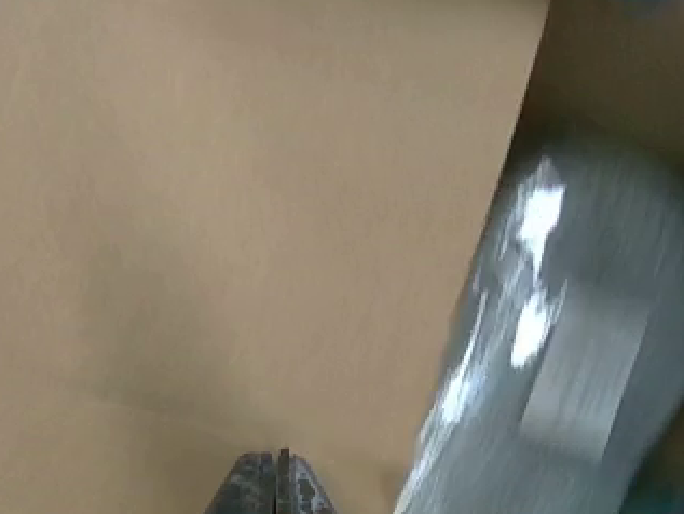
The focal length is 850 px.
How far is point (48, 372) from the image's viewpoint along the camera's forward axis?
0.149 m

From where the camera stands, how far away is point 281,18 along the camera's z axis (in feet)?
0.540

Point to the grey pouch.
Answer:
(557, 379)

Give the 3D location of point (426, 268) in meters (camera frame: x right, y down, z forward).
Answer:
(0.016, 0.003, 0.163)

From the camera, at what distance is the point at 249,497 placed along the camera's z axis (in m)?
0.114

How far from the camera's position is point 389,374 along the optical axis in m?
0.159

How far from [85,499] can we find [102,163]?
0.061 metres

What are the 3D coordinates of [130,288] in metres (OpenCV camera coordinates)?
(-0.039, 0.006, 0.153)

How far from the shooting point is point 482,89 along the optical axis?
170mm

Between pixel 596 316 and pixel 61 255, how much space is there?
0.153m

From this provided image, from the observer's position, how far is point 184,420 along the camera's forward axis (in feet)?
0.498

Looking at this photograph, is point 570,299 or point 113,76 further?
point 570,299

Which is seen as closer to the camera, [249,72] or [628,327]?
[249,72]

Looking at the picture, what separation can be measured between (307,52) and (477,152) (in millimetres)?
37

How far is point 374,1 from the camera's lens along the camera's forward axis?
0.168m

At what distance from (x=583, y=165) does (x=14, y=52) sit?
15.9 centimetres

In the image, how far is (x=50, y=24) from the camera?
0.157 meters

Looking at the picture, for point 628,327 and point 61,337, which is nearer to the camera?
point 61,337
